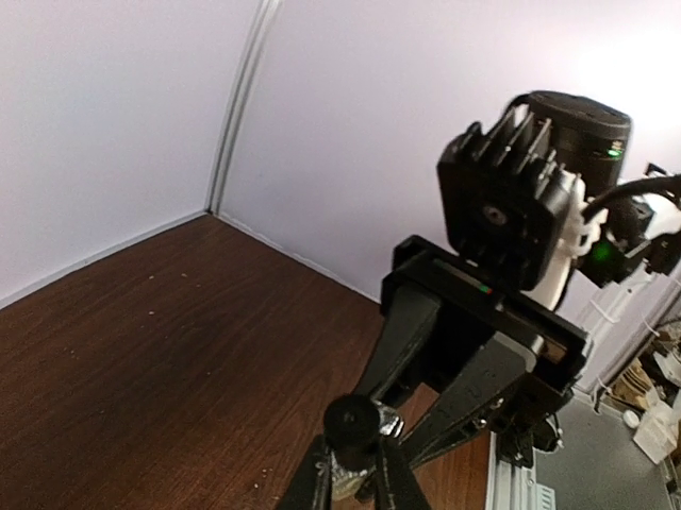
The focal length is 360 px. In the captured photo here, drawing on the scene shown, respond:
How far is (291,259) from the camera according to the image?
738 millimetres

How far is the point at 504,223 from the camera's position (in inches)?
3.49

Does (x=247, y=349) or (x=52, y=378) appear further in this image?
(x=247, y=349)

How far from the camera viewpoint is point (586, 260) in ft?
0.669

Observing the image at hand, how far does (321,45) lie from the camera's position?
2.032ft

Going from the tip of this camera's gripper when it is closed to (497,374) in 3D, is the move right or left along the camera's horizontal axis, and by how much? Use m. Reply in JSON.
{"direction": "right", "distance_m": 0.052}

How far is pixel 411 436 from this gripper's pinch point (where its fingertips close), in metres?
0.030

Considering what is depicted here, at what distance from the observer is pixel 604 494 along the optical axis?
42.5 cm

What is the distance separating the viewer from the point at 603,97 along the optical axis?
0.476m

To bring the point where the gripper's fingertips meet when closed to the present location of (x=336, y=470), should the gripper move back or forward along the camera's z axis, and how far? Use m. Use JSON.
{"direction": "back", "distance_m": 0.018}

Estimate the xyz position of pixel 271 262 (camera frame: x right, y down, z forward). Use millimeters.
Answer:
(-155, -6, 701)

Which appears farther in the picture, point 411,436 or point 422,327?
point 422,327

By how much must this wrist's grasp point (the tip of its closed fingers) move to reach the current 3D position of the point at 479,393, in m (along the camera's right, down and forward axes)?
(0.045, -0.008, 0.023)

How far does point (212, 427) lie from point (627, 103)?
814 mm

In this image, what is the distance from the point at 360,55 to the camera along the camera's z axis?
604mm

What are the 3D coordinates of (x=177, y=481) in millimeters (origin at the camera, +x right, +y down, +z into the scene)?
(-176, 221, 292)

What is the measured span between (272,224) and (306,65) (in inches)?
14.07

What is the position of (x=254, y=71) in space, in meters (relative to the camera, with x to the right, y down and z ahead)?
(-0.205, -0.419, 0.679)

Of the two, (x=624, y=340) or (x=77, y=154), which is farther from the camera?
(x=624, y=340)

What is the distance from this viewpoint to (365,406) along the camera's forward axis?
0.280 feet

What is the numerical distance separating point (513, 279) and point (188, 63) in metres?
0.664

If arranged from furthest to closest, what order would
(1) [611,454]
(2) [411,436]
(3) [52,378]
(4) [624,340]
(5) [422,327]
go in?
(4) [624,340] > (1) [611,454] > (3) [52,378] > (5) [422,327] > (2) [411,436]

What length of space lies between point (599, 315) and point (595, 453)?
1.093ft

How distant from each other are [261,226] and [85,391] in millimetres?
543

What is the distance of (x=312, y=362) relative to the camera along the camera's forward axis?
1.686ft

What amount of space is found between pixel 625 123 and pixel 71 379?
1.802ft

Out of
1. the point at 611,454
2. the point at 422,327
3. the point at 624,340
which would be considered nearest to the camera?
the point at 422,327
